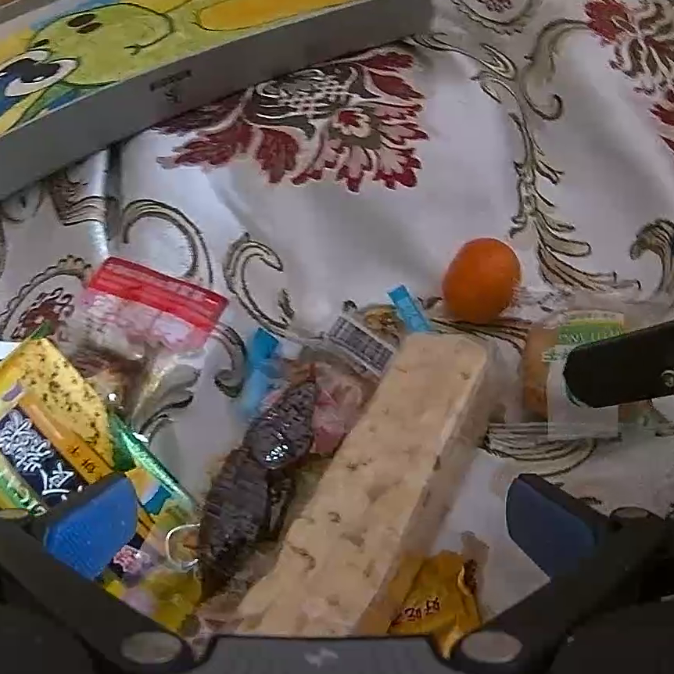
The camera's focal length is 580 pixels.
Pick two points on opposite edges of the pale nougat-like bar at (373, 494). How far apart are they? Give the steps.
True size ≈ 4.0 cm
Edges: (328, 467), (436, 534)
Size in pixels = √((436 − 328)² + (534 − 467)²) = 127 px
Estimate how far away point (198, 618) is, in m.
0.175
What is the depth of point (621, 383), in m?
0.140
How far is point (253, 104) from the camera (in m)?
0.296
